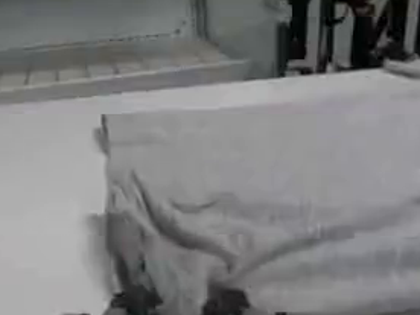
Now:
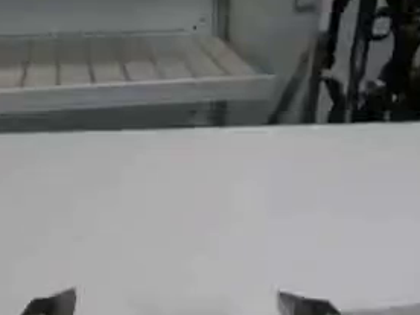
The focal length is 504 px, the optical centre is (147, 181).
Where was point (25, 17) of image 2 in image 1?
[23, 32]
